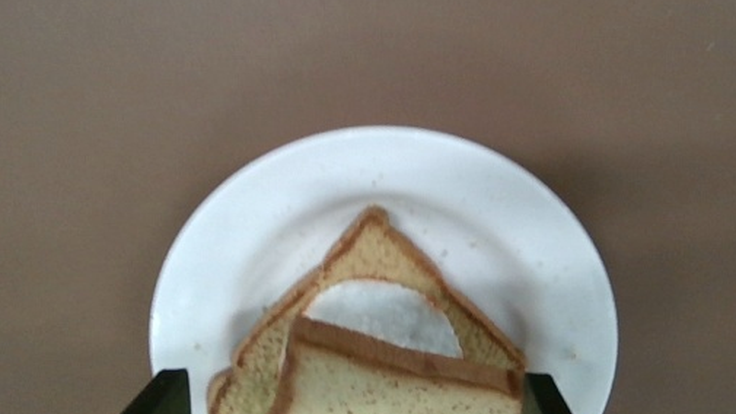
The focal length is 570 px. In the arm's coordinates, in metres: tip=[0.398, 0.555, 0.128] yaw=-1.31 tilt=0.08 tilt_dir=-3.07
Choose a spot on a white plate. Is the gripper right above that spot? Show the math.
White plate: at (541, 252)
Where the gripper would land: (377, 263)
Error right in the image ≈ 0.079 m
Error up in the image ≈ 0.004 m
Image right, in the arm's axes = (cos(yaw), sin(yaw)) = (cos(-1.31), sin(-1.31)) = (0.258, -0.966)
Image up, in the arm's axes = (-sin(yaw), cos(yaw)) = (0.966, 0.258)
Move = error right × image right + error up × image up = 0.079 × (0.258, -0.966) + 0.004 × (0.966, 0.258) = (0.024, -0.075) m
Target = tip + move = (0.398, 0.555) + (0.024, -0.075) = (0.422, 0.480) m
Length of the move = √(0.024² + (-0.075)²) = 0.079 m
Lined up (within 0.02 m)? 0.079 ≥ 0.02, so no
